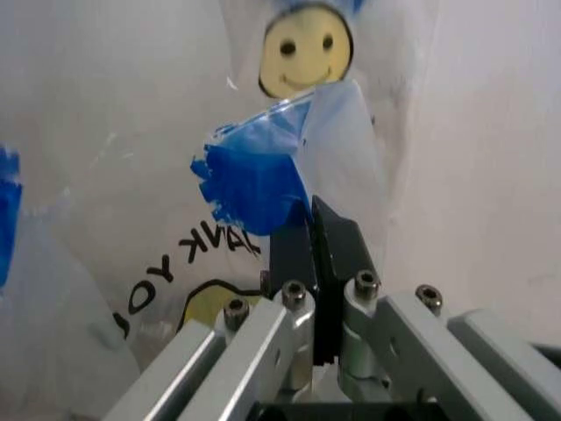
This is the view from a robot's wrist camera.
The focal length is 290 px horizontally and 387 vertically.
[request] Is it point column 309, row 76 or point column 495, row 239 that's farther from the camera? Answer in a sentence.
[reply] From the camera's viewpoint, the farther of point column 309, row 76 and point column 495, row 239 is point column 495, row 239.
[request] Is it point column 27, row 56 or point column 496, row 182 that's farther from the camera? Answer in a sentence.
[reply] From the camera's viewpoint, the farther of point column 27, row 56 and point column 496, row 182 is point column 27, row 56.
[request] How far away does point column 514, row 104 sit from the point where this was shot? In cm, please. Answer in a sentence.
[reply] The camera is separated from point column 514, row 104 by 33.6 centimeters.
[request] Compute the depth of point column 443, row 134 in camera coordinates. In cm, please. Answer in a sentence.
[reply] The estimated depth of point column 443, row 134 from the camera is 36.8 centimeters.
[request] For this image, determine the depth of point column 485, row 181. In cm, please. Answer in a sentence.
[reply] The depth of point column 485, row 181 is 38.0 centimeters.
